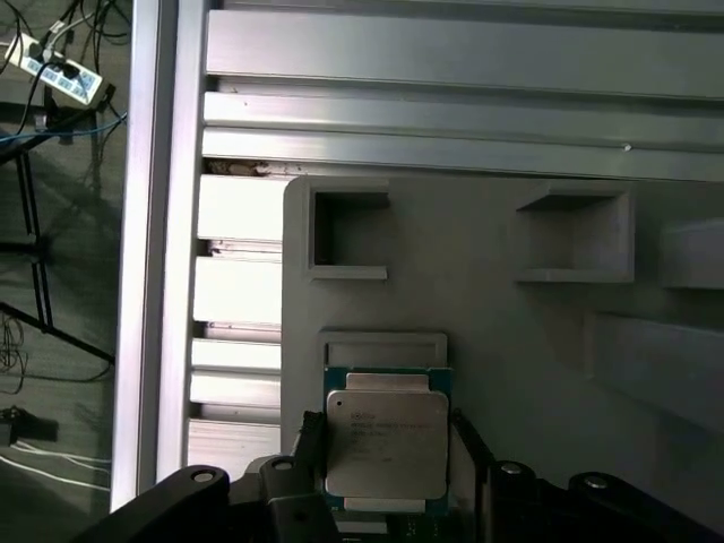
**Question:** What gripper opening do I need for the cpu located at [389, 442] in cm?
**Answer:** 4.1

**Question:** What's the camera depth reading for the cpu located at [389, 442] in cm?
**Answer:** 15.3

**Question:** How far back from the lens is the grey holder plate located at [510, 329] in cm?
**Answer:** 20.7

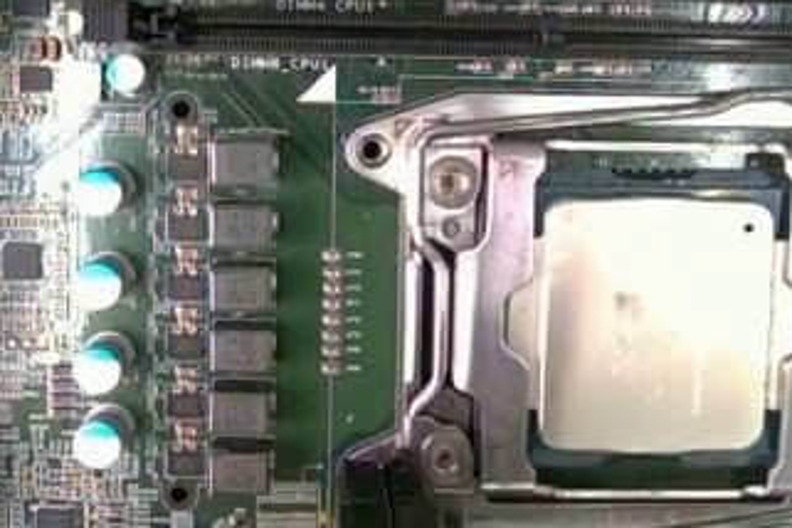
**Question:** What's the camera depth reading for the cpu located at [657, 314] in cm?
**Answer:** 16.2

